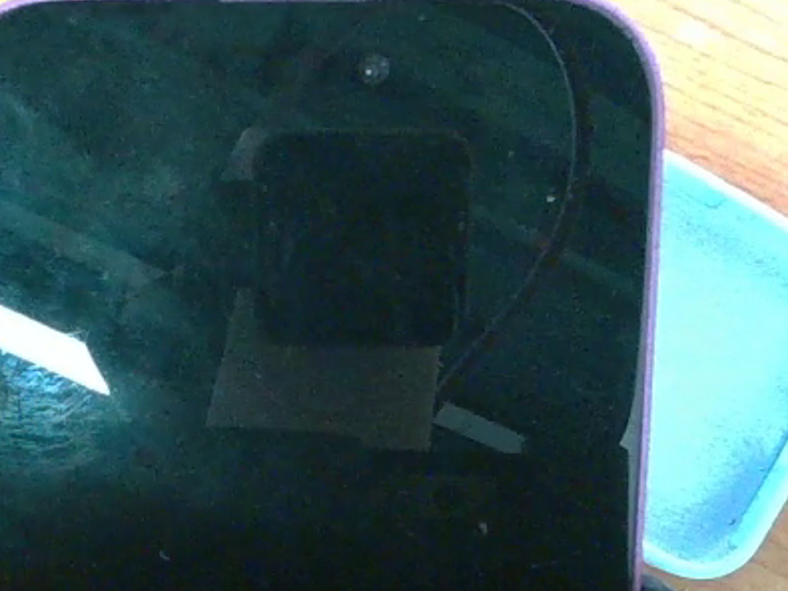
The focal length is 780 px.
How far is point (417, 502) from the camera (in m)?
0.076
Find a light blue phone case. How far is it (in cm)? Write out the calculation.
Position in the image: (769, 312)
Edge pixels: (753, 553), (773, 210)
Size in pixels = √((773 - 753)² + (553 - 210)²) = 344 px
True size ≈ 7.2 cm
Depth = focal length × true size / size in pixels = 780 × 7.2 / 344 = 16.3 cm
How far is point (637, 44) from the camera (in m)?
0.072
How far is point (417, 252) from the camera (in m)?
0.074
